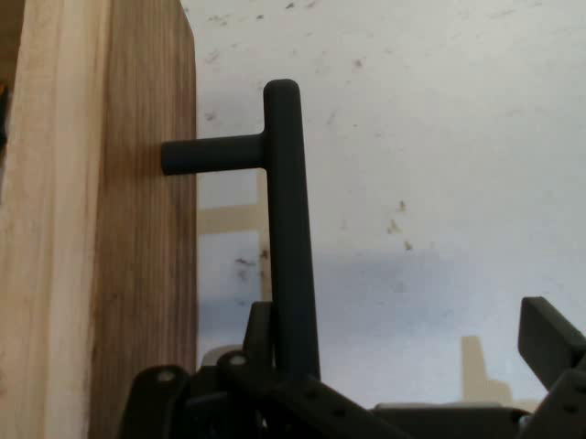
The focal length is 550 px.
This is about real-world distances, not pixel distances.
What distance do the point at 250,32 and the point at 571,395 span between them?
26.0 cm

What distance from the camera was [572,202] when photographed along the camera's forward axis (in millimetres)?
258

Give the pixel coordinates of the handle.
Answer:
(289, 229)

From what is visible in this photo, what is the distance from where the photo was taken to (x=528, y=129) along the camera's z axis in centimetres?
27.2

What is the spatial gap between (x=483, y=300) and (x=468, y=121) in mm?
91

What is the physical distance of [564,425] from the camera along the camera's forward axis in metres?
0.098

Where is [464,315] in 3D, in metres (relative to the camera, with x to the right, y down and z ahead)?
(0.075, 0.043, 0.246)

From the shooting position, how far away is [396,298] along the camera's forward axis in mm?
252

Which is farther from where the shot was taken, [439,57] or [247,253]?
[439,57]

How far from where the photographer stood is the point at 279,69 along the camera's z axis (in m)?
0.302

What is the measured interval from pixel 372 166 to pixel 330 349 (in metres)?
0.092

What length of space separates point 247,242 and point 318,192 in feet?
0.141

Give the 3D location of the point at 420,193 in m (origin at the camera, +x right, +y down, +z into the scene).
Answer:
(0.061, -0.012, 0.268)

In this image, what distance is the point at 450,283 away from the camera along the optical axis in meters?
0.251

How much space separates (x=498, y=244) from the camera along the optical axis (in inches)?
10.03

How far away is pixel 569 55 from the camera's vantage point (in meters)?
0.284

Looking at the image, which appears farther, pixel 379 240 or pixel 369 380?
pixel 379 240
